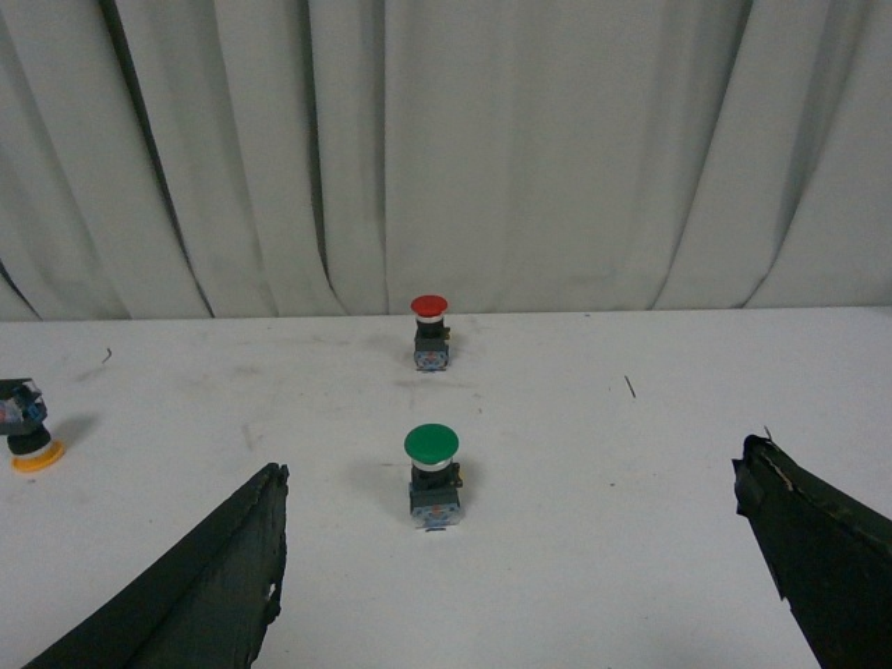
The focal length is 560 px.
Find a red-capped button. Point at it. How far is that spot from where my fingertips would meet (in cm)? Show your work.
Where the fingertips would meet: at (490, 466), depth ≈ 10.0 cm
Red-capped button: at (428, 305), depth ≈ 57.4 cm
Ahead = object depth - fingertip depth = 57.4 - 10.0 = 47.4 cm
Right of the fingertips ≈ -2.7 cm
Down from the fingertips ≈ -5.9 cm
Straight-line distance = √(ahead² + right² + down²) = √(47.4² + (-2.7)² + (-5.9)²) = 47.8 cm
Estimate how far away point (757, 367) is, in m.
0.595
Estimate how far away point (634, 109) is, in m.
0.554
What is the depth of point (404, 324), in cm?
69.2
